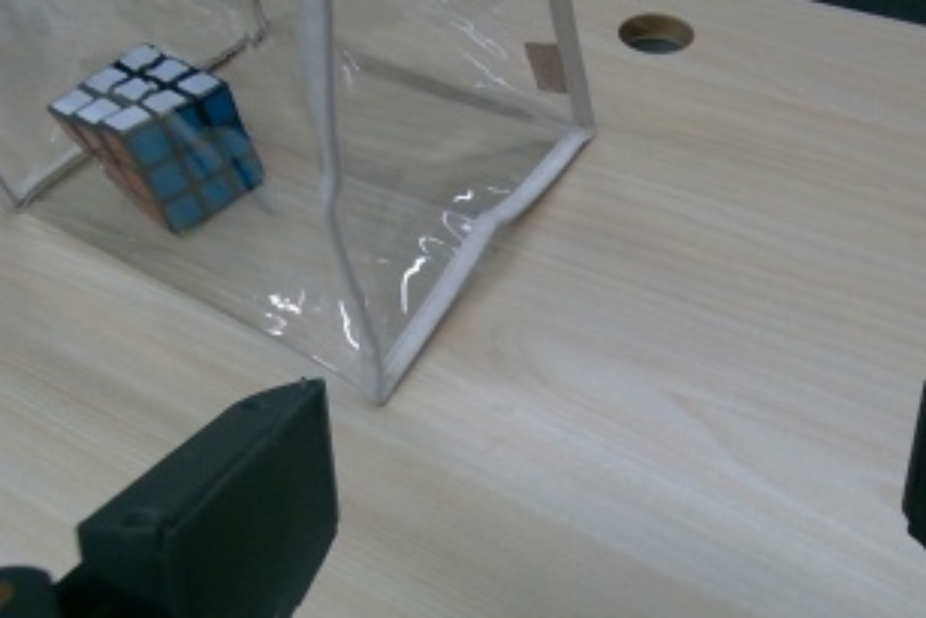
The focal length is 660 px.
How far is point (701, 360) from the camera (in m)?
0.281
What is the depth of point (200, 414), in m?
0.268
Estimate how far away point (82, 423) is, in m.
0.266
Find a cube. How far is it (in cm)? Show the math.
Location: (149, 113)
Edge pixels: (109, 176), (230, 91)
Apparent size = √((230 − 109)² + (176 − 91)²) = 148 px
Physical size ≈ 7.0 cm
Distance = focal length × physical size / apparent size = 660 × 7.0 / 148 = 31.2 cm
